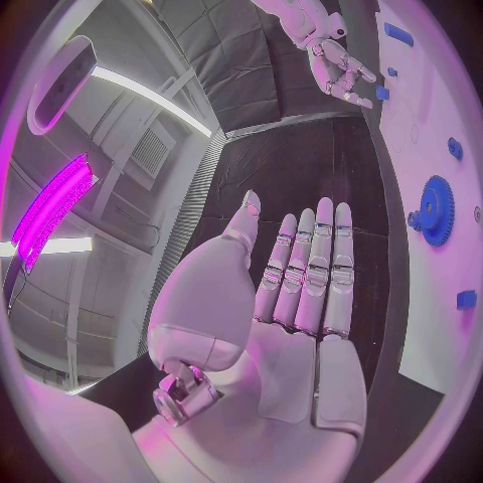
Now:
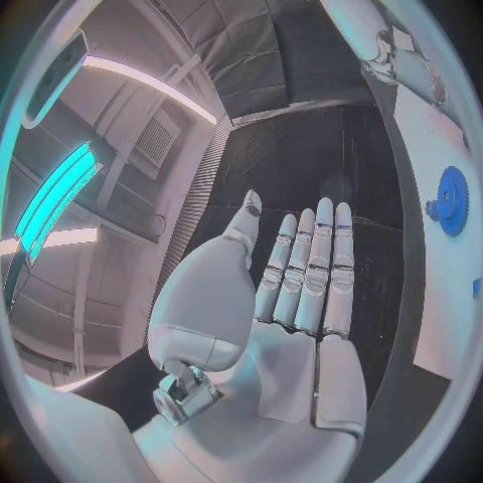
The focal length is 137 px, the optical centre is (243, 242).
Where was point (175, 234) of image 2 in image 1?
[169, 246]
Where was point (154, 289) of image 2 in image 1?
[148, 301]
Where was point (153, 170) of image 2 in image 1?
[148, 181]
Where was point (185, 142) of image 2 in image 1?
[180, 154]
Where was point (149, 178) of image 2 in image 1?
[144, 189]
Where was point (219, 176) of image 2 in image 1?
[213, 189]
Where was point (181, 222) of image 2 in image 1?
[175, 234]
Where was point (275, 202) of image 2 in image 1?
[268, 215]
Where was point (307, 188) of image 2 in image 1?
[298, 200]
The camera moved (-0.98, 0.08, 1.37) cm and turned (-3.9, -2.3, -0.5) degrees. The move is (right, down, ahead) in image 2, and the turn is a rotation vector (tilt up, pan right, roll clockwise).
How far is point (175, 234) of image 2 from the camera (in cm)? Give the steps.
Match in image 1: (169, 246)
Lens distortion: too large to triangulate
Depth by eye ≈ 158.9 cm
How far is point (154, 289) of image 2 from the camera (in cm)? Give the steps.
Match in image 1: (148, 301)
Lens distortion: too large to triangulate
Depth by eye ≈ 162.9 cm
